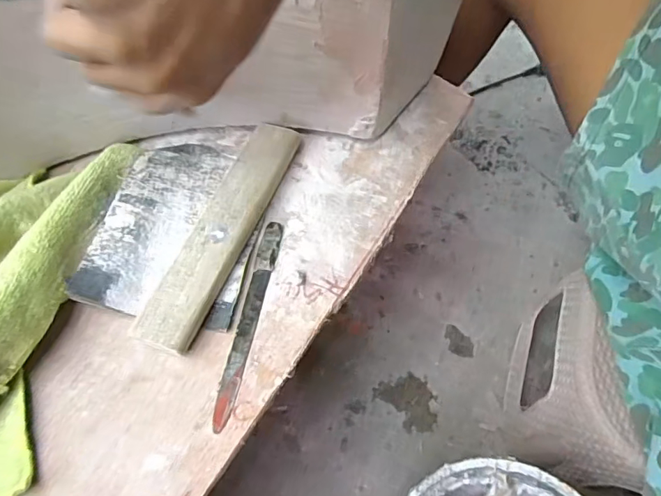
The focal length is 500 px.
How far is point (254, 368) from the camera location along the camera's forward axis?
317 millimetres

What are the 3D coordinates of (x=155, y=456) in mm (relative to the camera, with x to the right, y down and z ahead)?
(-103, 122, 290)

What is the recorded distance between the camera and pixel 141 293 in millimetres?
339

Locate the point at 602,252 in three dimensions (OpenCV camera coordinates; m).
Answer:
(0.240, 0.004, 0.439)

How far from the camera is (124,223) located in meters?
0.36

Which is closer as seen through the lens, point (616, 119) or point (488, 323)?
point (616, 119)

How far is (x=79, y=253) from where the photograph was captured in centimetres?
34.1

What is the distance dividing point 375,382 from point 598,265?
0.901 feet

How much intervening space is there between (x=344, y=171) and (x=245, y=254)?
10.9cm

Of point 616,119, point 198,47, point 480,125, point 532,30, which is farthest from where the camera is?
point 480,125

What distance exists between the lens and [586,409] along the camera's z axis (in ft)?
1.28

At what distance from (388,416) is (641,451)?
25.9 centimetres

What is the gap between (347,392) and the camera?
0.58m

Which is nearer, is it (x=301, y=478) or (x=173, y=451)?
(x=173, y=451)

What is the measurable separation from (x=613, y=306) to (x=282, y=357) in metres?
0.28

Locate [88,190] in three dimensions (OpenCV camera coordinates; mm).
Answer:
(-175, -42, 359)

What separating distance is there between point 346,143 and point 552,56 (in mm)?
238

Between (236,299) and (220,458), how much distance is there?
101mm

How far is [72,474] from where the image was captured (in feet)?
0.93

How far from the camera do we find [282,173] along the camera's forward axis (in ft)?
1.29

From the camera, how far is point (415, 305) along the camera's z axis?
63.6 cm

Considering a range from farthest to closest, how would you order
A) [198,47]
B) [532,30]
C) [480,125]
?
[480,125]
[532,30]
[198,47]
